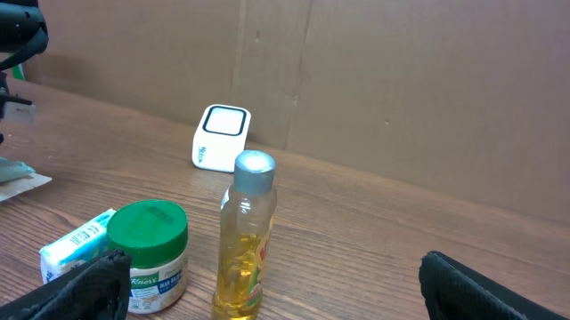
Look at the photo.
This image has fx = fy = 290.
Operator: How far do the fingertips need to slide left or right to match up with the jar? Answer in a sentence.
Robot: Laterally, the jar lies away from the gripper tips by 11.6 centimetres to the left.
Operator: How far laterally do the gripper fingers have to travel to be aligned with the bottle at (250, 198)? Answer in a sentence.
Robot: With respect to the gripper tips, the lateral displacement of the bottle at (250, 198) is 2.4 centimetres to the left.
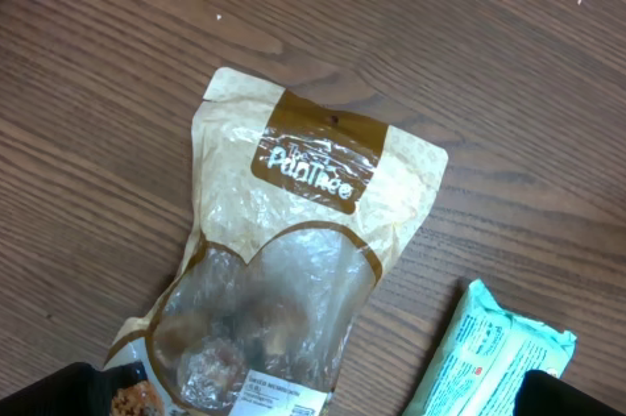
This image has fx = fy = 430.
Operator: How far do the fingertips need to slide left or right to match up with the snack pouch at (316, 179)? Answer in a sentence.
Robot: Laterally, the snack pouch at (316, 179) lies away from the gripper tips by 0.5 centimetres to the right.
